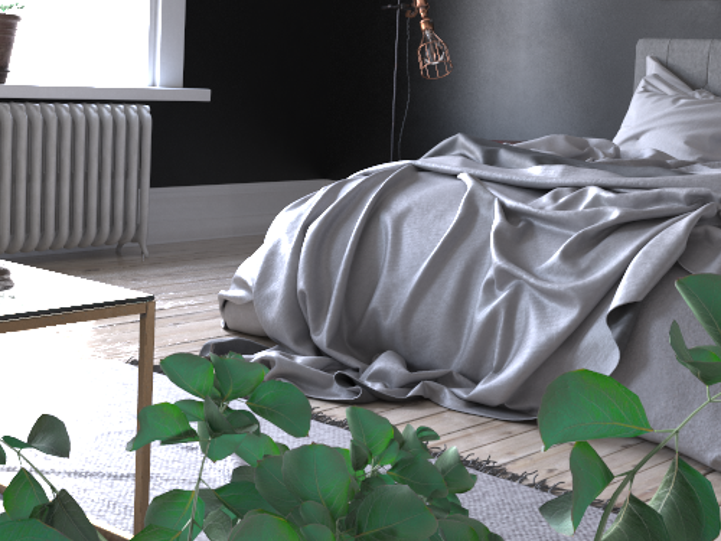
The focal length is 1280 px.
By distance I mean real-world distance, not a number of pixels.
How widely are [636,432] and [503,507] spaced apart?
113 inches

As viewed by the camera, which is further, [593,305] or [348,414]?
[593,305]

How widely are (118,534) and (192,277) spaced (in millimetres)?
3577

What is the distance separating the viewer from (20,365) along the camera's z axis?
4.39 meters

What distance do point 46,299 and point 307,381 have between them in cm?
172

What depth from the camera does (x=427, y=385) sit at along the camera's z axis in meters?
4.17

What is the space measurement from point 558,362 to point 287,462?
359 centimetres

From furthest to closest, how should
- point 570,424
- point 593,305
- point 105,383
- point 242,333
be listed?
point 242,333 > point 105,383 > point 593,305 > point 570,424

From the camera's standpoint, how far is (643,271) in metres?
3.84

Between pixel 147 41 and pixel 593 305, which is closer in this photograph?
pixel 593 305

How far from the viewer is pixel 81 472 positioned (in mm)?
3265

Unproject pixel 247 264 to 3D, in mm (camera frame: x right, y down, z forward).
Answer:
(-440, -24, 4969)

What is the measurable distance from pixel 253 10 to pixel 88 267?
217cm

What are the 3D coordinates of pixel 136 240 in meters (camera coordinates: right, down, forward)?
(-1.22, -0.17, 6.92)

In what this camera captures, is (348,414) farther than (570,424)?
Yes

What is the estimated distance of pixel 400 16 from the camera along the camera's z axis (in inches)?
313

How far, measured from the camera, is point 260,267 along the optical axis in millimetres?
4755

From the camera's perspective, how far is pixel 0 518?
2.18 ft

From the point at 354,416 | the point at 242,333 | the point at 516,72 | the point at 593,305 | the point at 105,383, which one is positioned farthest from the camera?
the point at 516,72

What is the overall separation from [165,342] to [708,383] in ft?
15.0

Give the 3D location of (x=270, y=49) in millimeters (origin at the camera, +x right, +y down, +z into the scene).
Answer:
(-565, -1383, 7939)

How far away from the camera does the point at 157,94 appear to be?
22.7ft

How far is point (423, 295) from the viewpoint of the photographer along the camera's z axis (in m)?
4.35
